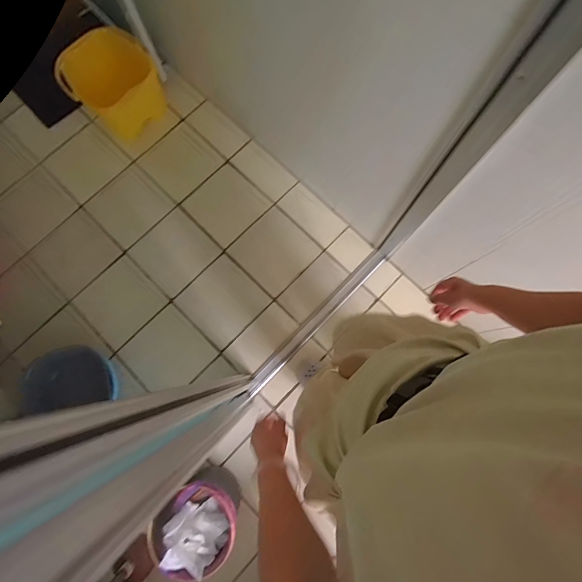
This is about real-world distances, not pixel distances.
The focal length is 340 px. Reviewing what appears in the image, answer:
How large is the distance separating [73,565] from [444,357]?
4.223ft

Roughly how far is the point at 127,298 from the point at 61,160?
75.3 cm

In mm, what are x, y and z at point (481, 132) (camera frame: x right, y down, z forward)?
(497, -414, 885)

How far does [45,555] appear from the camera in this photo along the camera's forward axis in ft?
3.217

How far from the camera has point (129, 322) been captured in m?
1.360

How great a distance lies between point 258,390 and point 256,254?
0.563 metres

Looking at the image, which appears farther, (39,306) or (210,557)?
(39,306)

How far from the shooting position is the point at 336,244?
1.446 metres

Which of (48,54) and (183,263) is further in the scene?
(48,54)

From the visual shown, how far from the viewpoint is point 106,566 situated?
109.4 centimetres

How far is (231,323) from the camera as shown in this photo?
4.571ft

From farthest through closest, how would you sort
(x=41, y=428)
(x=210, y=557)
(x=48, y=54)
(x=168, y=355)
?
(x=48, y=54)
(x=168, y=355)
(x=210, y=557)
(x=41, y=428)

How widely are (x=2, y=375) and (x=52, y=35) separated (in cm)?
177.5

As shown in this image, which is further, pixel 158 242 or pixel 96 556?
pixel 158 242

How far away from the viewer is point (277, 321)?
1386 mm

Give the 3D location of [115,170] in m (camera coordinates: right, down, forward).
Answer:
(-0.796, -0.545, 1.538)

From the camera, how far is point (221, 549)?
105.1cm

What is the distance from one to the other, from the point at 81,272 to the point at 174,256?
40.4cm

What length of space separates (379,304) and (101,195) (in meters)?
1.314

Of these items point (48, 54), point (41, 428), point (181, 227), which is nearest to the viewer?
point (41, 428)

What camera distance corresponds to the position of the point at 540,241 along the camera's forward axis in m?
0.758

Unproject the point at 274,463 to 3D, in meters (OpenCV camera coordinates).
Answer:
(-0.024, 0.253, 0.496)

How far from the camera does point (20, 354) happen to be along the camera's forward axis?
4.447ft
